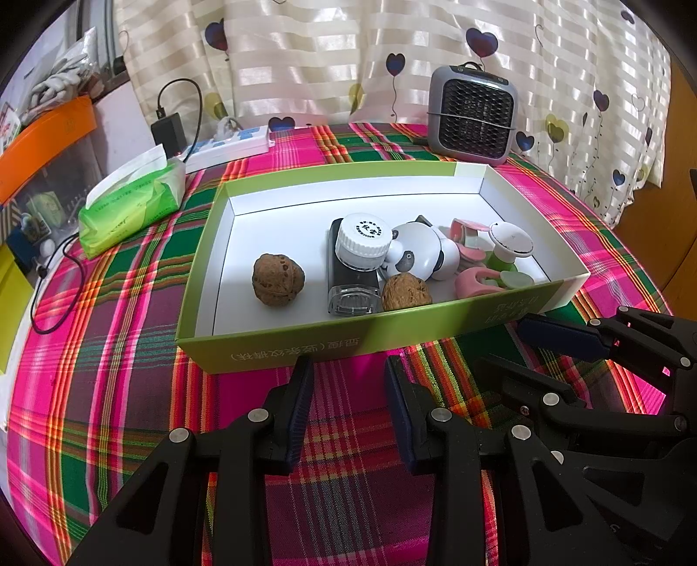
[request] Does a leftward nudge carry the white-topped green knob toward the centre or away from the centre of the image?
[reply] Toward the centre
[request] If a robot misplaced the white-capped jar onto the white power strip's location, which direction in the image fixes it, right or left?
[reply] Right
[request] To avoid crossing, the arm entering from the image's right edge should take which object, the white power strip or the white-capped jar?
[reply] The white-capped jar
[request] Suppose a light puff of air blows the white-topped green knob slightly toward the camera's left. Do the white-topped green knob and the green tissue pack end up closer together or further apart?
[reply] Closer together
[request] If I poke the left side of the white panda-shaped toy, as seen in the image, does it move closer to the green tissue pack?
[reply] No
